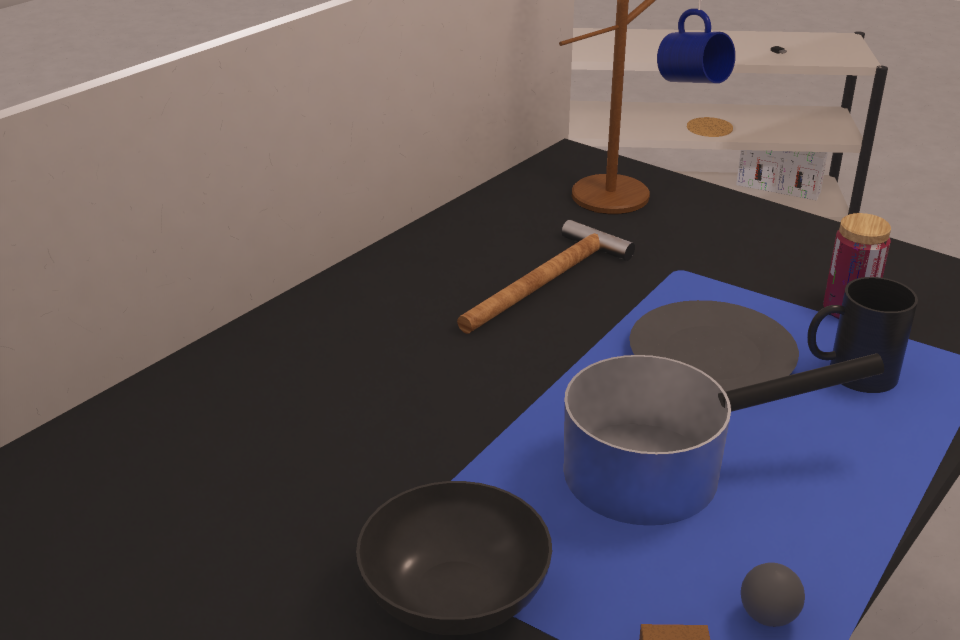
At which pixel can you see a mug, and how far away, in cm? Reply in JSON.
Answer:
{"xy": [870, 329], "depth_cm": 128.7}

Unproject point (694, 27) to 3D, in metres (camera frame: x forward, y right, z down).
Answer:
(4.909, 0.935, -1.275)

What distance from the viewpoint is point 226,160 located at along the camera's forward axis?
1371mm

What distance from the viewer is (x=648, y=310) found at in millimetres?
1487

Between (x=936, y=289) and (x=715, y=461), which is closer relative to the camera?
(x=715, y=461)

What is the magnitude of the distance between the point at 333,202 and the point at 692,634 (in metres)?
0.81

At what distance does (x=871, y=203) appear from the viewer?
347.6 cm

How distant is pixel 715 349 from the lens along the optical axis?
1402mm

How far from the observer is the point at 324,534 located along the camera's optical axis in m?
1.13

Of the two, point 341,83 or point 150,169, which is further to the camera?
point 341,83

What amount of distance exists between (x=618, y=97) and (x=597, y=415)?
1.994 ft

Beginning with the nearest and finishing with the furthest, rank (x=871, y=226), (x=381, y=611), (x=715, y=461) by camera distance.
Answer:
(x=381, y=611) → (x=715, y=461) → (x=871, y=226)

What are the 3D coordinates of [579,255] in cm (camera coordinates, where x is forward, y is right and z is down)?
(157.7, 13.9, -9.0)

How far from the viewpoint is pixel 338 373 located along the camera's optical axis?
1370 mm

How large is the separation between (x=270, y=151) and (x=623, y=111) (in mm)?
1145

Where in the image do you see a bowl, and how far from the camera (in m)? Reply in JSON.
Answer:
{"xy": [454, 556], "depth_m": 1.099}

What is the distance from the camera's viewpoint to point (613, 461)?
3.634ft

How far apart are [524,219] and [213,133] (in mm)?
537

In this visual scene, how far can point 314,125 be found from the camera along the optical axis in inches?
57.84
